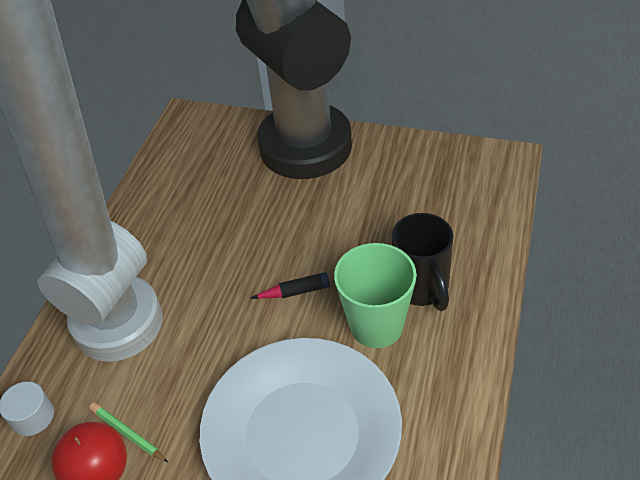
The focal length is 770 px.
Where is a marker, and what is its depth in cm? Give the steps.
Position in the image: (296, 287)
Edge pixels: (250, 298), (328, 279)
Size in pixels = √((328 - 250)² + (298 - 279)²) = 80 px
Real size ≈ 9.4 cm
Distance from the camera = focal length × real size / size in pixels = 770 × 9.4 / 80 = 90.5 cm
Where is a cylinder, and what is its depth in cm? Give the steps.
Position in the image: (26, 408)
Edge pixels: (11, 387), (41, 430)
Size in pixels = √((41 - 11)² + (430 - 387)²) = 52 px
Real size ≈ 5.5 cm
Distance from the camera = focal length × real size / size in pixels = 770 × 5.5 / 52 = 81.4 cm
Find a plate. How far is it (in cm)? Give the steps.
Position in the image: (301, 416)
Edge pixels: (204, 409), (399, 409)
Size in pixels = 399 - 204 = 195 px
Real size ≈ 20.0 cm
Distance from the camera = focal length × real size / size in pixels = 770 × 20.0 / 195 = 79.0 cm
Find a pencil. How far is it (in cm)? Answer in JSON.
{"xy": [126, 431], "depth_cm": 80.1}
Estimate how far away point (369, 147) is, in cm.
107.0
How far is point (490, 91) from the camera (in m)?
2.380
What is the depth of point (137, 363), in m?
0.866
